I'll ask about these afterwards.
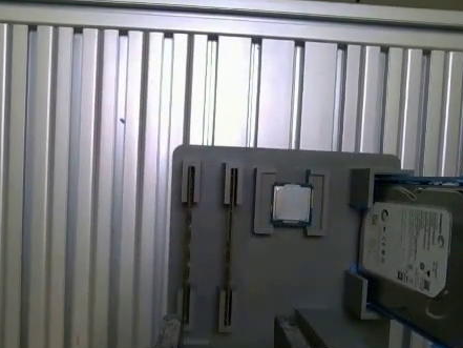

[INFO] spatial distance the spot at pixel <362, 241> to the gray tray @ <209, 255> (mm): 136
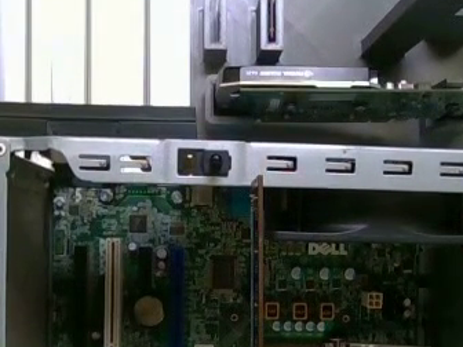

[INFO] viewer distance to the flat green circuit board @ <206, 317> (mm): 349
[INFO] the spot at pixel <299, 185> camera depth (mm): 203
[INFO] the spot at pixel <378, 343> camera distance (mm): 352
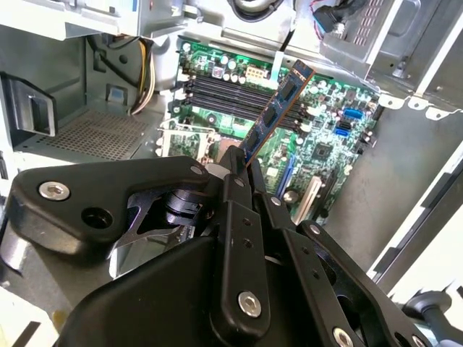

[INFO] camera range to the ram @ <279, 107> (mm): 144
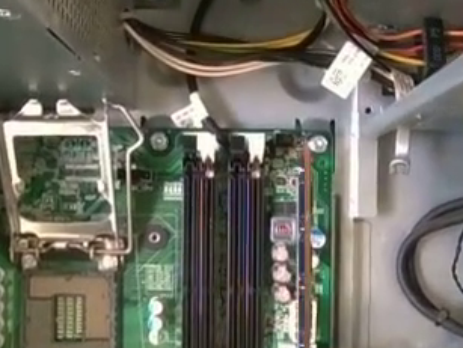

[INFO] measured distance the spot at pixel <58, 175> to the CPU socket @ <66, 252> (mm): 35
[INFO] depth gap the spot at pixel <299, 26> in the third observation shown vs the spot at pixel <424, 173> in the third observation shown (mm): 53
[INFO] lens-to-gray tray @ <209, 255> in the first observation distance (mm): 367
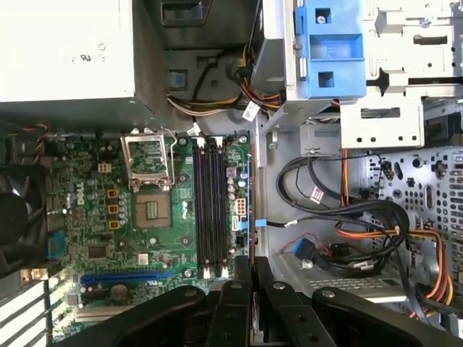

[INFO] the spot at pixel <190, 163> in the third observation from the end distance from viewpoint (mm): 116
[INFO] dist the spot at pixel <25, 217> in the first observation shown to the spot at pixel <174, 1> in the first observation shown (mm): 234
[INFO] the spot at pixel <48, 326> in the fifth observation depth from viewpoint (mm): 332
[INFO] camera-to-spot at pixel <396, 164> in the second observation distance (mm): 207
